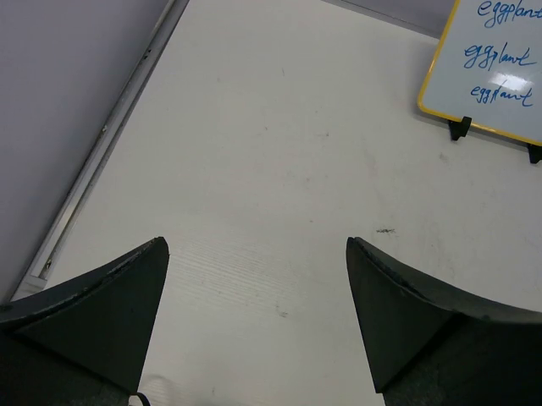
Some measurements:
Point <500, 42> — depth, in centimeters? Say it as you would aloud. Fifty centimetres
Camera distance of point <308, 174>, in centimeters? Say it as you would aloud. Forty-nine centimetres
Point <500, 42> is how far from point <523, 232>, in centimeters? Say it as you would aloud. Twenty-nine centimetres
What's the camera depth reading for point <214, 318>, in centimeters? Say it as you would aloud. Forty-one centimetres
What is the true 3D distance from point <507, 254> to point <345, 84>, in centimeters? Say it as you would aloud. Thirty-six centimetres
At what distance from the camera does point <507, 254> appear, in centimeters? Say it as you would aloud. Forty-nine centimetres
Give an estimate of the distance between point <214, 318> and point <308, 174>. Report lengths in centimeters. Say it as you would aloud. Twenty-four centimetres
